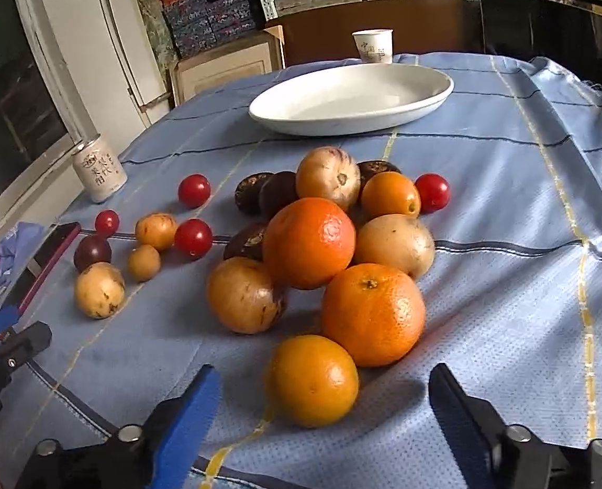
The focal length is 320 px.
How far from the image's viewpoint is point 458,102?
0.357 meters

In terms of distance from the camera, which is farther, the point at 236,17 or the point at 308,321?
the point at 236,17

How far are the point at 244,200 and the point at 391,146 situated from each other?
0.490 ft

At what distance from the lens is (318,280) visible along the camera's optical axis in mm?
145

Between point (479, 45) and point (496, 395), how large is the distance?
4.587 ft

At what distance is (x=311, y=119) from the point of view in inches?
11.48

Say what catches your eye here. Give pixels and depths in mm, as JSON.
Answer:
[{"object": "tabletop", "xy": [533, 293], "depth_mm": 133}]

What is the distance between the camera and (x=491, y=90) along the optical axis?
15.07 inches

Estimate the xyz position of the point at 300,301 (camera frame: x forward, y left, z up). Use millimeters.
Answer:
(177, 1, -31)

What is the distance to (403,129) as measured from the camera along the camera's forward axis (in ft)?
1.037

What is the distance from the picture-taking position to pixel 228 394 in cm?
14.0

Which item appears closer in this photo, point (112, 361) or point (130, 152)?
point (112, 361)

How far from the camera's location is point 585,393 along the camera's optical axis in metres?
0.092

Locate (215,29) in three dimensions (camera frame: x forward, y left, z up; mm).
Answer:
(1381, 465, 1141)

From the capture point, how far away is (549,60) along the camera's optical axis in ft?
1.400

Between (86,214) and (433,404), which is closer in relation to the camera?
(433,404)

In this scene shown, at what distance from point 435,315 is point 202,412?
119 millimetres

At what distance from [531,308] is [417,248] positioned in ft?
0.226
